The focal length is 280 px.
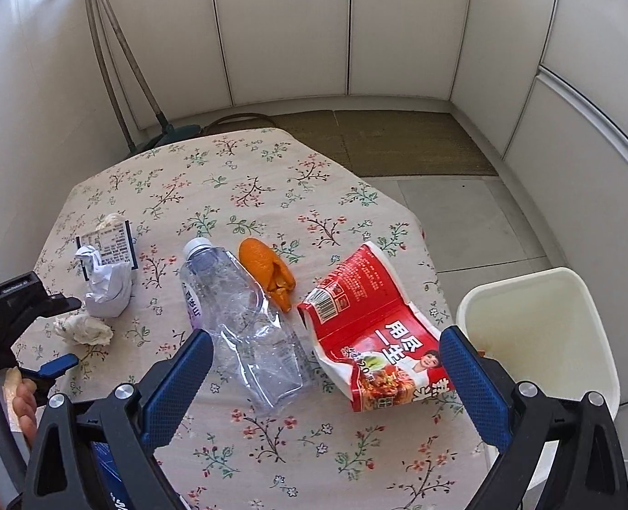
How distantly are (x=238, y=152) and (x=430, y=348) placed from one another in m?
0.357

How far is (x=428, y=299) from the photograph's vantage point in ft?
0.831

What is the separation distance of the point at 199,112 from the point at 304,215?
0.815 metres

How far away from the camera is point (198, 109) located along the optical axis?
84.7 centimetres

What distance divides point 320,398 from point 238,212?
8.84 inches

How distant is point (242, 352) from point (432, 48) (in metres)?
1.024

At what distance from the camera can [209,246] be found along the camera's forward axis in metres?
0.260

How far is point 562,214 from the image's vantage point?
1.495ft

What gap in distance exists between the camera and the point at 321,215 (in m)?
0.325

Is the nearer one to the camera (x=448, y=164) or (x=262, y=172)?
(x=262, y=172)

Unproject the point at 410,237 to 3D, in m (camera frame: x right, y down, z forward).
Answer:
(0.107, -0.020, 0.299)

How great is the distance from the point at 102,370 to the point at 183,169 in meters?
0.294

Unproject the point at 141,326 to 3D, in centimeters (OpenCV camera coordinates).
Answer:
(-18.3, 7.5, 25.1)

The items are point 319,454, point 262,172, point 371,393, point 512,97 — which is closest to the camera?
point 371,393

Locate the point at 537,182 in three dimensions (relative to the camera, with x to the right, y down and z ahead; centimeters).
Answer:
(56.4, -18.4, 53.1)

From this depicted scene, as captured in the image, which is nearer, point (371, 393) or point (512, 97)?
point (371, 393)

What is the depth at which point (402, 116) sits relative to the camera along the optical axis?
927 mm

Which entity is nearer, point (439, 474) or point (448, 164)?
point (439, 474)

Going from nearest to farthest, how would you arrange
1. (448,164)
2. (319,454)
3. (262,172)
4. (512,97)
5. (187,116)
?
(319,454) < (262,172) < (512,97) < (448,164) < (187,116)

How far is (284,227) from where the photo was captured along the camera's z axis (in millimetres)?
314

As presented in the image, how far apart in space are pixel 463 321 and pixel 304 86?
0.888 meters

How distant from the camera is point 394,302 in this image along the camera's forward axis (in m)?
0.225

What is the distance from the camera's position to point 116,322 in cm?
25.3
